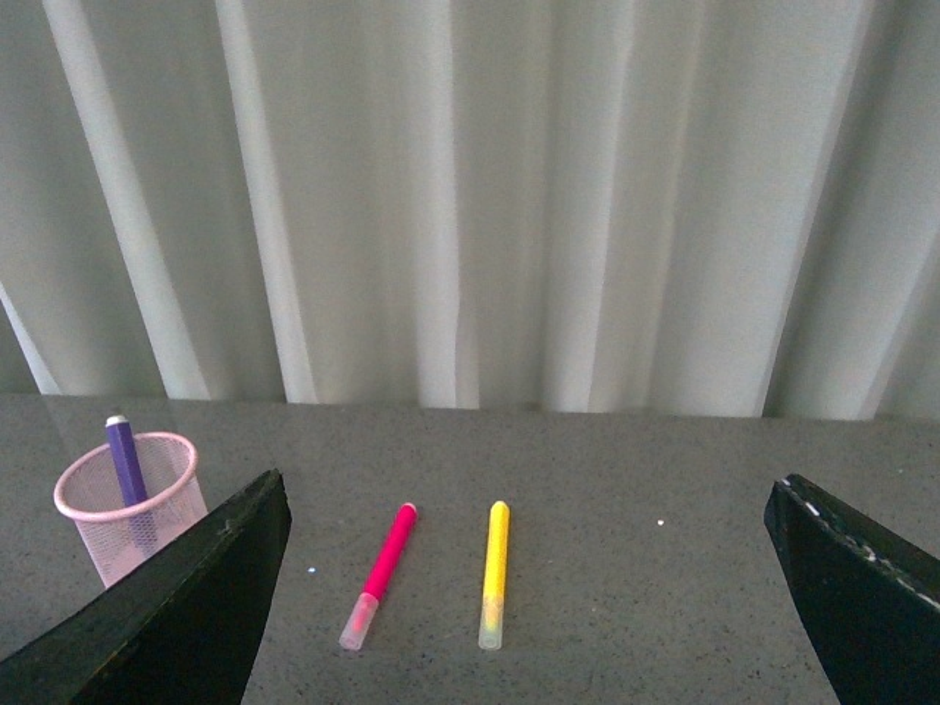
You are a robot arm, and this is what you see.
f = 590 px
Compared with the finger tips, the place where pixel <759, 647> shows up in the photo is lower.
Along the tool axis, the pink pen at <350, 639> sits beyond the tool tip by 7 inches.
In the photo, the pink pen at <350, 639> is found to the left of the gripper.
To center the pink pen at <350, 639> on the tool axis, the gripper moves 4 inches left and 12 inches down.
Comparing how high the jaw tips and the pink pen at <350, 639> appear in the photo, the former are higher.
